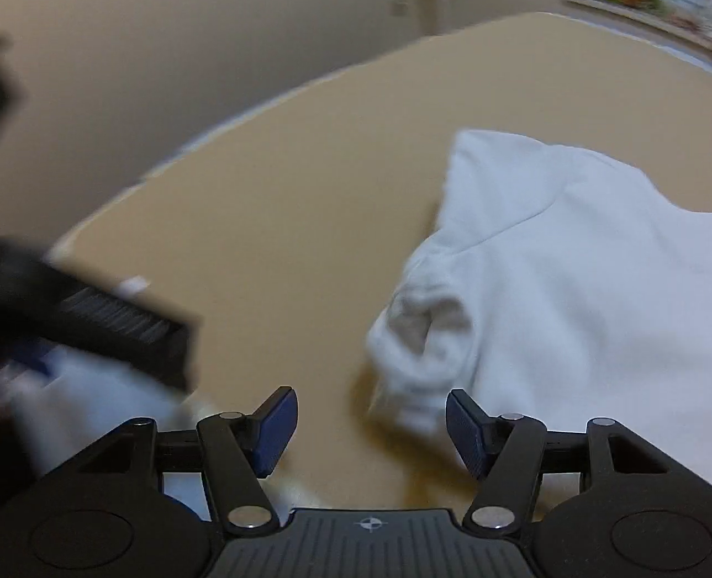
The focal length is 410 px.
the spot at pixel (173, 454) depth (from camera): 8.0 centimetres.
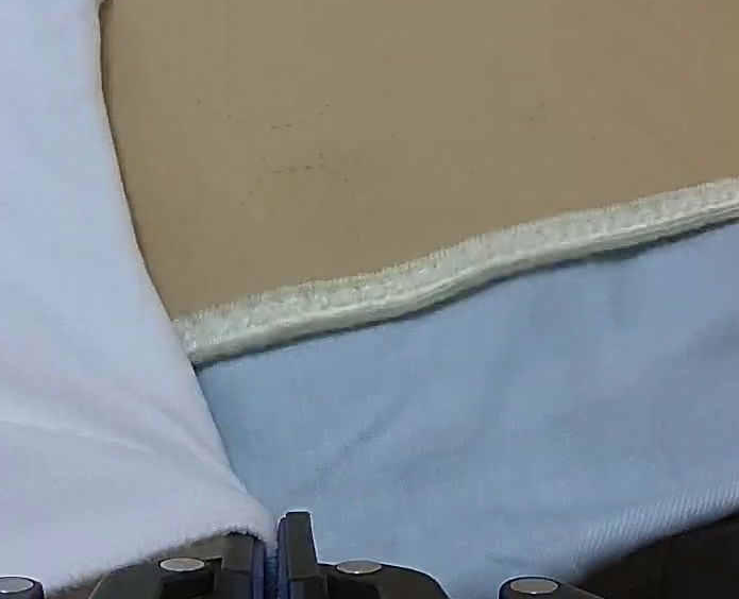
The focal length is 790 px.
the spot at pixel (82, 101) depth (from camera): 26.1 centimetres.
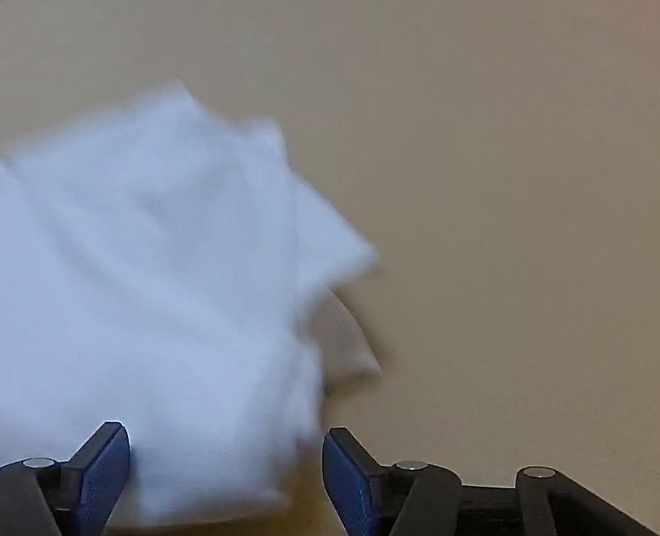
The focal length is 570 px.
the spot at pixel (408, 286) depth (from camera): 31.1 centimetres.
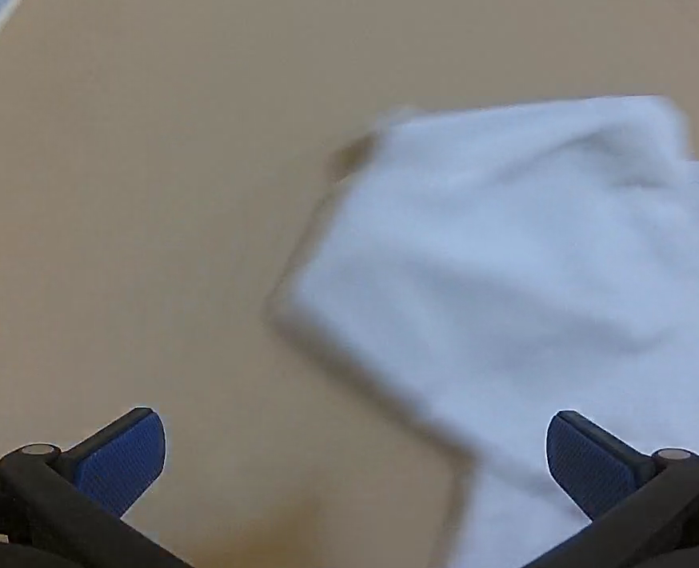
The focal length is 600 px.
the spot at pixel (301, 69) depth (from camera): 35.3 centimetres.
